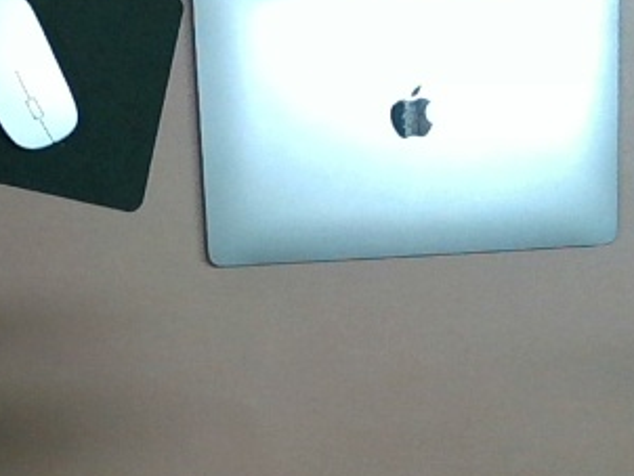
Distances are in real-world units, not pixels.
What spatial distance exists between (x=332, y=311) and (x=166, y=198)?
0.151m

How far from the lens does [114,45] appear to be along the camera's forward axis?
0.577m

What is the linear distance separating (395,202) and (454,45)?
12.0 cm

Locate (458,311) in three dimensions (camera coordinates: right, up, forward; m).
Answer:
(0.104, -0.056, 0.636)

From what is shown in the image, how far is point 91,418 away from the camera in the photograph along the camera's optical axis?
0.610 meters

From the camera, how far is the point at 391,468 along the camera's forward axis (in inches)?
25.41

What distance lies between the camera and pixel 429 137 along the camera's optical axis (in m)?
0.612

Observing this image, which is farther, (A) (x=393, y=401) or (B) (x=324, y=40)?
(A) (x=393, y=401)

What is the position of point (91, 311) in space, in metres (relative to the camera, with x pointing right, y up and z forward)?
(-0.171, -0.056, 0.600)

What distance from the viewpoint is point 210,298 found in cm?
61.1

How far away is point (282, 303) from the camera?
24.35 inches

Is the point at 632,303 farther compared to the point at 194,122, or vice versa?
the point at 632,303

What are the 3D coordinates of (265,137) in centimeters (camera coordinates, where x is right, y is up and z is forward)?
(-3.9, 7.3, 59.6)

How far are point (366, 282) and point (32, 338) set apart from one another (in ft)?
0.843

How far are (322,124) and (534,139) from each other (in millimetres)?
154

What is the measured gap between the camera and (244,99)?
59.1cm

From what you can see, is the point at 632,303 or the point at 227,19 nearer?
the point at 227,19

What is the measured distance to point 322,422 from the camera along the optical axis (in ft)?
2.080

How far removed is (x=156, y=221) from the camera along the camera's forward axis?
59.8cm

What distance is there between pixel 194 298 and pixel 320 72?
0.191m

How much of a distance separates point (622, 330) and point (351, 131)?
0.256 m
